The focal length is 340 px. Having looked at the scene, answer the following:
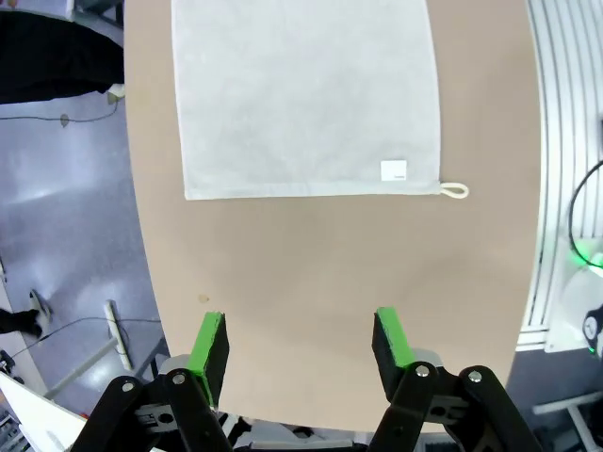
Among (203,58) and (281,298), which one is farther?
(281,298)

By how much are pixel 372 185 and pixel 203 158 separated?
23.8 centimetres

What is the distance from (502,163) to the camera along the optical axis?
0.37m

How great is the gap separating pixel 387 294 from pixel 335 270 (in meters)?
0.08

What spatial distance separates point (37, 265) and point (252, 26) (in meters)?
2.48

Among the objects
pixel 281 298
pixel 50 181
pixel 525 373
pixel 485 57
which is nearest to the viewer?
pixel 485 57

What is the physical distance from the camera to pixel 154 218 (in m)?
0.52

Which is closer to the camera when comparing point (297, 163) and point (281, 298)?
point (297, 163)

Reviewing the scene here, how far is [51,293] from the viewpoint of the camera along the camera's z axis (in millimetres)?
1998

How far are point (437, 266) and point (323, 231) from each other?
161 millimetres

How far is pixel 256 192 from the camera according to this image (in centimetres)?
46.1

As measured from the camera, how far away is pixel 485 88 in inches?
13.85

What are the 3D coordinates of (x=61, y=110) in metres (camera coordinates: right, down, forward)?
(-1.383, -0.708, 1.549)

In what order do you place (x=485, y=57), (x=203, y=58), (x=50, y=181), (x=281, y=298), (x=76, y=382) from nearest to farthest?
(x=485, y=57)
(x=203, y=58)
(x=281, y=298)
(x=50, y=181)
(x=76, y=382)

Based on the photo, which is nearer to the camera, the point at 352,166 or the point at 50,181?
the point at 352,166

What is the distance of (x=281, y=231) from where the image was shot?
0.47 meters

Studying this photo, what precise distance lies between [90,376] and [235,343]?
239.9 cm

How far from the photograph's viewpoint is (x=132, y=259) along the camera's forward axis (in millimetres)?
1692

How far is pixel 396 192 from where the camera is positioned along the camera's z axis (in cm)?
41.6

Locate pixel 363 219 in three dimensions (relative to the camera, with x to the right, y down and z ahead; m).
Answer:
(0.081, -0.016, 0.437)

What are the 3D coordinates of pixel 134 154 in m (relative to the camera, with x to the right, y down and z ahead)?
(-0.266, -0.125, 0.495)

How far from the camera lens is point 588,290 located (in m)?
0.44

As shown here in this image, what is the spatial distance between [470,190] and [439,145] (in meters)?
0.07
